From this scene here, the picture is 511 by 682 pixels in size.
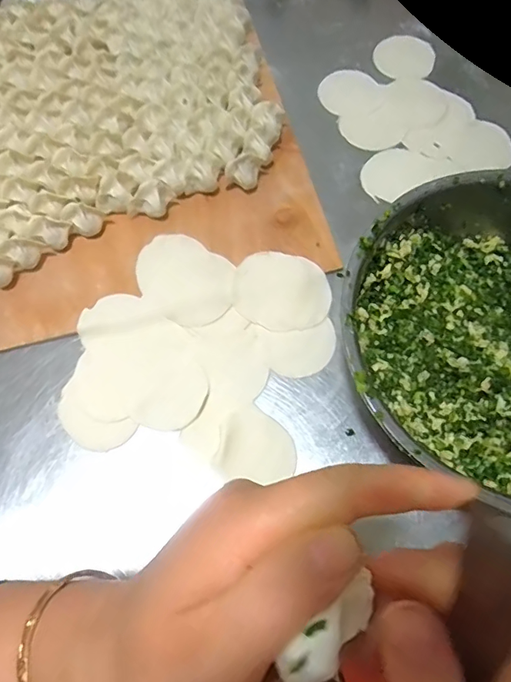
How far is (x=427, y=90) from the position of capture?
1.827ft

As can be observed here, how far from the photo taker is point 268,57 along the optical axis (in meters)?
0.579

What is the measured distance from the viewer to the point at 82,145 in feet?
1.667

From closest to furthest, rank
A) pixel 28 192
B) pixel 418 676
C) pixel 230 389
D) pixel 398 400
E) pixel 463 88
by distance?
pixel 418 676 → pixel 398 400 → pixel 230 389 → pixel 28 192 → pixel 463 88

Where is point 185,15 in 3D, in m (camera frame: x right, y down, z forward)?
(-0.084, -0.393, 0.563)

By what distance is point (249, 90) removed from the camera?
518 millimetres

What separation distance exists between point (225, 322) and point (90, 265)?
155 mm

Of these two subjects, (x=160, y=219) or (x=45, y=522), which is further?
(x=160, y=219)

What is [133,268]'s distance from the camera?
472mm

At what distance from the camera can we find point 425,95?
0.554 metres

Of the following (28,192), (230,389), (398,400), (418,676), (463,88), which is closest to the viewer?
(418,676)

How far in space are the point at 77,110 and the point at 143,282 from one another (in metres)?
0.214

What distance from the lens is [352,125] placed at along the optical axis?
539 millimetres

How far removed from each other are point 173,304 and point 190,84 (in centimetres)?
26.0

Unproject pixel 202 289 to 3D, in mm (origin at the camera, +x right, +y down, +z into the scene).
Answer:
(-52, -50, 453)

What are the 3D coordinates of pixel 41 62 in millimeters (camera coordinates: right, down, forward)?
(-245, -319, 535)

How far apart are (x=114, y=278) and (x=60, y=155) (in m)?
0.145

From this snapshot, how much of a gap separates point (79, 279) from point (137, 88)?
0.233 meters

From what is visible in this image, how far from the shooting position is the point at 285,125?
53.0 centimetres

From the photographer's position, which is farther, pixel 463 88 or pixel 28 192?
pixel 463 88

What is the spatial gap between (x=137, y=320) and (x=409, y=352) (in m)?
0.252

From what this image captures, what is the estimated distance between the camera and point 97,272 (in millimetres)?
470

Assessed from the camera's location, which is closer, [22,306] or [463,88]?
[22,306]
